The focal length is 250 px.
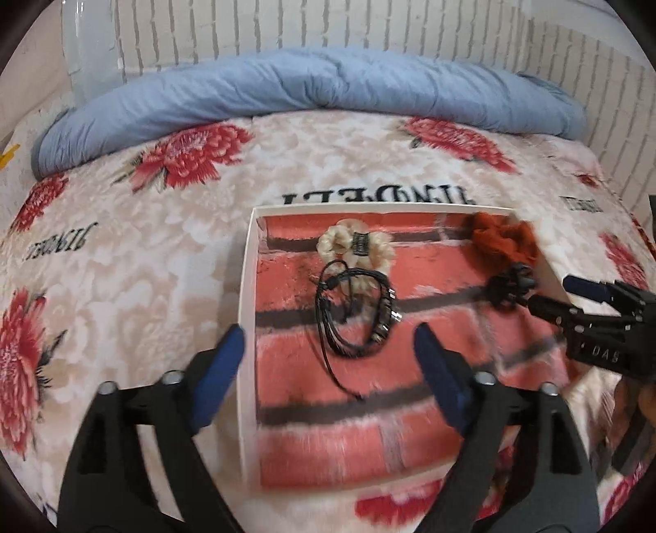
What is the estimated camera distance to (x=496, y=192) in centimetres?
34.3

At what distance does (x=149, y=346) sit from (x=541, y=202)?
0.622m

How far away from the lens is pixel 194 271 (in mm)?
225

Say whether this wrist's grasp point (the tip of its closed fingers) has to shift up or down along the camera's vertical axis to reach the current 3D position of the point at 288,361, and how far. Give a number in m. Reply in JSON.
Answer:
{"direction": "down", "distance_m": 0.039}

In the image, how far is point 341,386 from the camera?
6.57 inches

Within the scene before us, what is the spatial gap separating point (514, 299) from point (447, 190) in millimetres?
199

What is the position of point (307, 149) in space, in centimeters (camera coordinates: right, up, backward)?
(-3.3, 18.6, -39.1)

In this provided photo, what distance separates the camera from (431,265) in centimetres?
24.4

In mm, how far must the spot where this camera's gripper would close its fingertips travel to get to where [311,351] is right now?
64

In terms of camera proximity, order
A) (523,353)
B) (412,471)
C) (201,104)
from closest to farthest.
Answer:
(412,471) → (523,353) → (201,104)

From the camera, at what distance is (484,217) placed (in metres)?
0.252

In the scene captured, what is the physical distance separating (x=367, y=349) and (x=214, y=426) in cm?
13.1

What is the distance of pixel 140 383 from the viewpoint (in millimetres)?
149

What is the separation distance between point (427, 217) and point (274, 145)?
287 mm

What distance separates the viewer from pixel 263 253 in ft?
0.793

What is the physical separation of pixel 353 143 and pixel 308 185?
0.158 meters

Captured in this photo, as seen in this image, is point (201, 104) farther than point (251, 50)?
No

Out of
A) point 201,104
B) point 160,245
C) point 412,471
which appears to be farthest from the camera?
point 201,104

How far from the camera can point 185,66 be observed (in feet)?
1.675

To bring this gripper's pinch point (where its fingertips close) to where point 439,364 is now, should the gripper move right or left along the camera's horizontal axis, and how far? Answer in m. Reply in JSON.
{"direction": "right", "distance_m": 0.037}

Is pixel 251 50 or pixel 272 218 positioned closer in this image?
pixel 272 218

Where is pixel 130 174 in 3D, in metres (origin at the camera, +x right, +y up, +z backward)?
(-0.389, 0.171, -0.366)

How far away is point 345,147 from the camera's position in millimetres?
400

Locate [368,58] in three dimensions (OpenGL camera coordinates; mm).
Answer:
(111, 555, -522)

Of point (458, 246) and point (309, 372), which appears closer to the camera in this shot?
point (309, 372)

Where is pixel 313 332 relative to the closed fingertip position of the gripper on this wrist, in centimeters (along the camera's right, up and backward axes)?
(-1.1, -2.1, -6.3)

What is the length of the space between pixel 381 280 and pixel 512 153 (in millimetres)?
615
